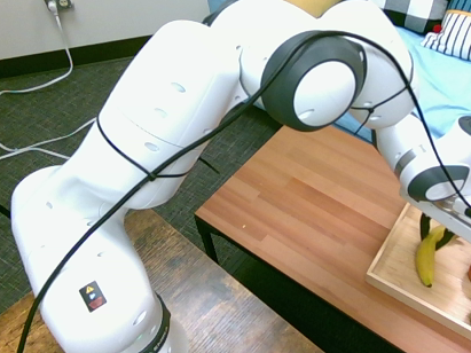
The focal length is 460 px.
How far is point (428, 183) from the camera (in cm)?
76.9
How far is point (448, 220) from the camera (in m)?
0.932
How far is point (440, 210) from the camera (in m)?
0.934
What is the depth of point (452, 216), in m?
0.919
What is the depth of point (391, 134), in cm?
83.5
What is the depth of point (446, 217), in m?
0.932
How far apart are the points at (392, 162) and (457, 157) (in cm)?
11.1
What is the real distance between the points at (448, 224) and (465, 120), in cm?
24.5
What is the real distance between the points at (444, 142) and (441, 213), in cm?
21.3
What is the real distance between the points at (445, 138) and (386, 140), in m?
0.102
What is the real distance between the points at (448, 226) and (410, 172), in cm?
22.8
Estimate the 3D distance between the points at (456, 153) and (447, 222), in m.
0.221
